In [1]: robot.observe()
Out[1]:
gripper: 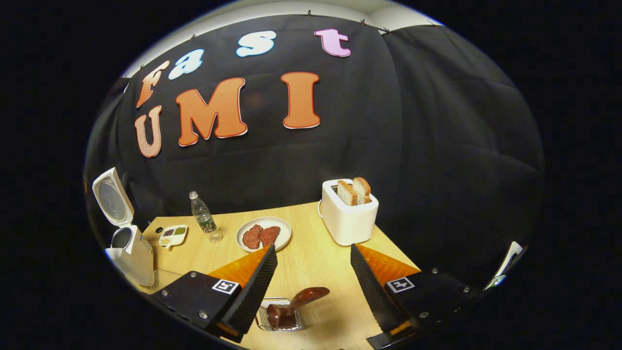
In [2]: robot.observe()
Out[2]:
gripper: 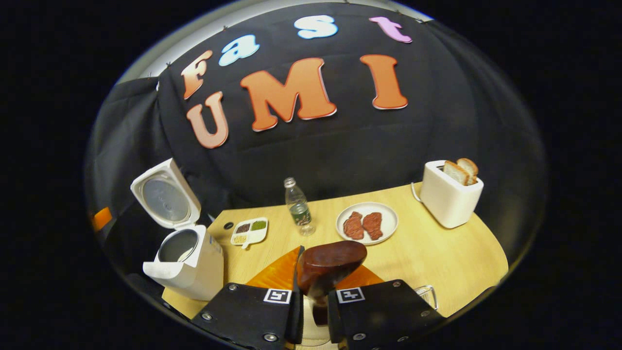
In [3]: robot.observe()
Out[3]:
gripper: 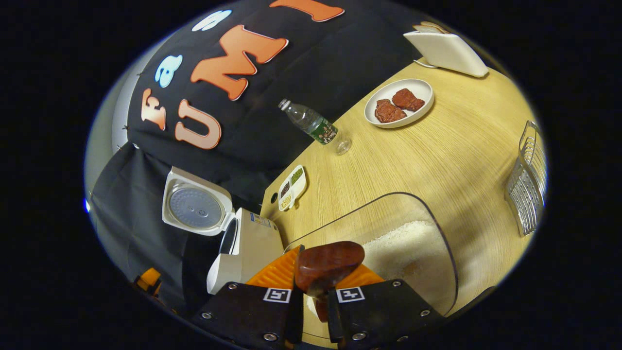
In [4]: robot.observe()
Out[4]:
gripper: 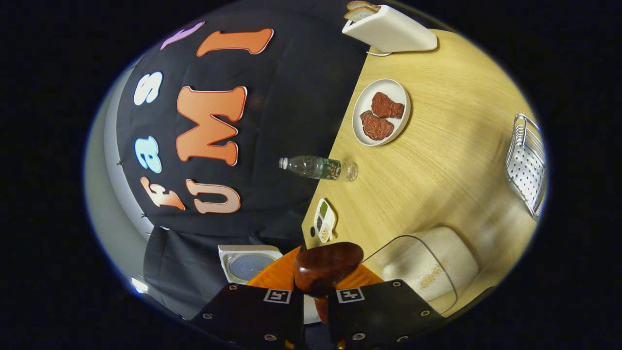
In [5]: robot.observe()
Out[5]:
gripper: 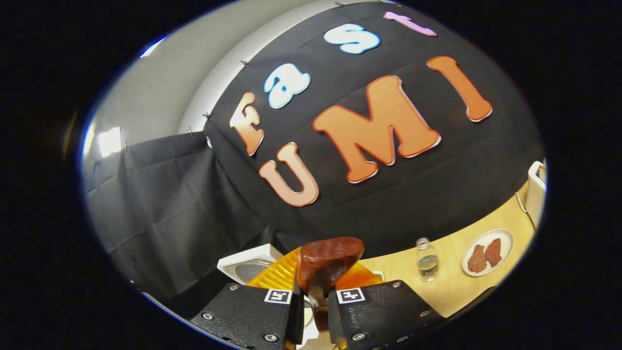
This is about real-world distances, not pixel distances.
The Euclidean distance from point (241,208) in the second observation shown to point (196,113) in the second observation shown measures 72 cm.
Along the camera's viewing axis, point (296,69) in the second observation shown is 48 cm out.
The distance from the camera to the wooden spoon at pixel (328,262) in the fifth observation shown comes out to 6 cm.
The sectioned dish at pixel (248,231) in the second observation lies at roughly 57 cm from the camera.
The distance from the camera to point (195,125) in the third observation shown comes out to 61 cm.
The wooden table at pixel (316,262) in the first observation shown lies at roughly 38 cm from the camera.
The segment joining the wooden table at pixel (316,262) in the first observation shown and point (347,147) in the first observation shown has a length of 58 cm.
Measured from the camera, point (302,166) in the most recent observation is 68 cm away.
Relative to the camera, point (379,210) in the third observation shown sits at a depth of 24 cm.
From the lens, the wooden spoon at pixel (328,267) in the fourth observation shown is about 7 cm away.
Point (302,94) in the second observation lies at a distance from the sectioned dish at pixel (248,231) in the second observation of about 66 cm.
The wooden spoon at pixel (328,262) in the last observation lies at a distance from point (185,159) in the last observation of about 121 cm.
